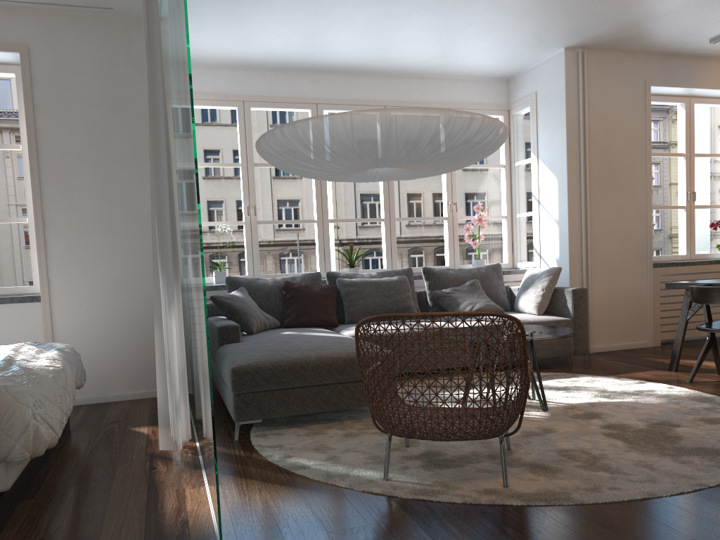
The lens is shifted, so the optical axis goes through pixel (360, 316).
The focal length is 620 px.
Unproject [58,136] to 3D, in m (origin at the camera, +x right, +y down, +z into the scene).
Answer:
(-2.14, -1.27, 4.40)

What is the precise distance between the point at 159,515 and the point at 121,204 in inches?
113

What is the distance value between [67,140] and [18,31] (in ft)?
2.56

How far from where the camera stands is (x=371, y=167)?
343cm

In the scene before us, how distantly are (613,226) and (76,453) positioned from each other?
16.2ft

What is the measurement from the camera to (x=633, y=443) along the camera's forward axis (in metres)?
2.95

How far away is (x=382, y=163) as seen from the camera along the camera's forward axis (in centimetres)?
333

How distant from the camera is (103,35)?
4.45 metres

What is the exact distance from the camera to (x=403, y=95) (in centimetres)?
616

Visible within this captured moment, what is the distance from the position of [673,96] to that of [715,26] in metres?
1.09

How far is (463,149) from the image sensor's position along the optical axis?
3.29 metres

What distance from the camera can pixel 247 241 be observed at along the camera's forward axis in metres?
5.77

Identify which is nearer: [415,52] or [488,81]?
[415,52]

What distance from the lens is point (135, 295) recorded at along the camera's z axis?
15.1 ft

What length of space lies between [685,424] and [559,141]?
3345 mm

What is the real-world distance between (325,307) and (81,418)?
201cm

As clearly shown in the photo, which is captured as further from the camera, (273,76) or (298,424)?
(273,76)

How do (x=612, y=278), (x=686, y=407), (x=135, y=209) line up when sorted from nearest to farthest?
(x=686, y=407) → (x=135, y=209) → (x=612, y=278)

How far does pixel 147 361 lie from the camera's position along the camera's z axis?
4668 mm

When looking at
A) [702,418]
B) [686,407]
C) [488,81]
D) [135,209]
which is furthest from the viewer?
[488,81]

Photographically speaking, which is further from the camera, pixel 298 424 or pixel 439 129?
pixel 298 424

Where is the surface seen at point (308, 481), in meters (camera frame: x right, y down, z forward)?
(-0.22, 0.70, 2.64)

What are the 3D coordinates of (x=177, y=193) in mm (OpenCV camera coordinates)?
(-1068, -724, 3639)
